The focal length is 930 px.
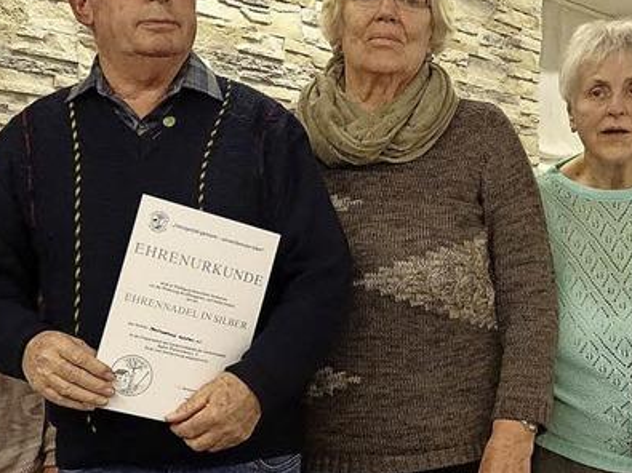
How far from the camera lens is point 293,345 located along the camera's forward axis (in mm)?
1147

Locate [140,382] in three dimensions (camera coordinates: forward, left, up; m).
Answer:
(1.12, 0.21, -0.17)

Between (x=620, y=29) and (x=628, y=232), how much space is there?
0.33 m

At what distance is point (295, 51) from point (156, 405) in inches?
74.1

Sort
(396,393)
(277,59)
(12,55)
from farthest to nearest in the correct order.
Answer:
(277,59)
(12,55)
(396,393)

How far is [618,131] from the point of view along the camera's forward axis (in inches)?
57.6

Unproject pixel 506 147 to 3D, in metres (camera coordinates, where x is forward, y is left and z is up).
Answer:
(1.40, -0.29, 0.14)

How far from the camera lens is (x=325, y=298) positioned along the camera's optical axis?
1.18m

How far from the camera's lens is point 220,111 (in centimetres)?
125

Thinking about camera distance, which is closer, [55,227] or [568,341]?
[55,227]

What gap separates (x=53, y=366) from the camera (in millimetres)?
1124

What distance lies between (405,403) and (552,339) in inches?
9.5

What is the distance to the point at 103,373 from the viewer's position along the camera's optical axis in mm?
1112

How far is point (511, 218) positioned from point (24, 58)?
133 centimetres

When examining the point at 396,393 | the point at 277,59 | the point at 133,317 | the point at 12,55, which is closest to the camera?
the point at 133,317

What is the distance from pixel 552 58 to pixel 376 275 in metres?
4.21

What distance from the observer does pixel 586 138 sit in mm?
1505

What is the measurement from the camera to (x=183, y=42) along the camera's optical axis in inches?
49.4

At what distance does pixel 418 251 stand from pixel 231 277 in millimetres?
327

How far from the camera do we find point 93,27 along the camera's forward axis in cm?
128

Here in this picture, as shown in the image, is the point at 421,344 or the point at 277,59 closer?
the point at 421,344

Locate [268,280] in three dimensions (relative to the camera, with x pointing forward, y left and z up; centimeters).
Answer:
(116, 6, -5)
